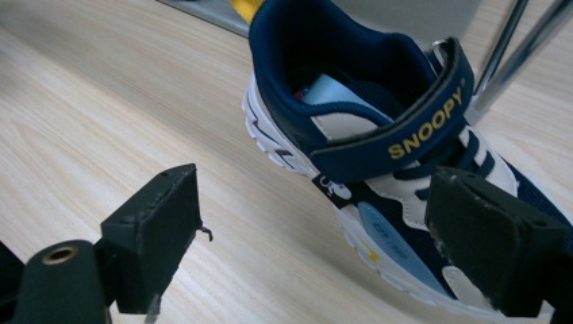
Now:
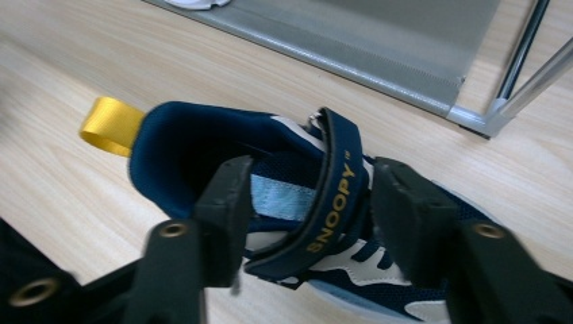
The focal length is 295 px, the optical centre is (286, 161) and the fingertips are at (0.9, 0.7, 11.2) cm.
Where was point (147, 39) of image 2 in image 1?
[131, 26]
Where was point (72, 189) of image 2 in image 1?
[34, 169]
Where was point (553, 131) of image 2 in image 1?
[526, 131]
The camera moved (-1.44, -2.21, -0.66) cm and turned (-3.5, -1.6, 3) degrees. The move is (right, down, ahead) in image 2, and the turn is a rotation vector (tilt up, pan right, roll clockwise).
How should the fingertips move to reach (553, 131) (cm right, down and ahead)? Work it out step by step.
In image 1: (526, 131)
Lens distortion: small
Corrected for the turn = (526, 131) rotated by (3.5, 1.6, -3) degrees = (540, 99)
Parallax in y = 99 − 131 = -32 px
Pixels from centre = 99 − 161 = -62 px
Depth = (focal length × move down − pixels from centre × move ahead) ÷ parallax = (295 × (-2.21) − (-62) × (-0.66)) ÷ (-32) = (-651.95 − 40.92) ÷ (-32) = -692.87 ÷ (-32) = 21.7 cm
Right of the camera ≈ 19.9 cm
Down from the camera ≈ -2.2 cm
Offset = (right, down, depth) − fingertips = (19.9, -2.2, 21.7) − (0.9, 0.7, 11.2) = (19.0, -2.9, 10.5) cm
Between the fingers? no
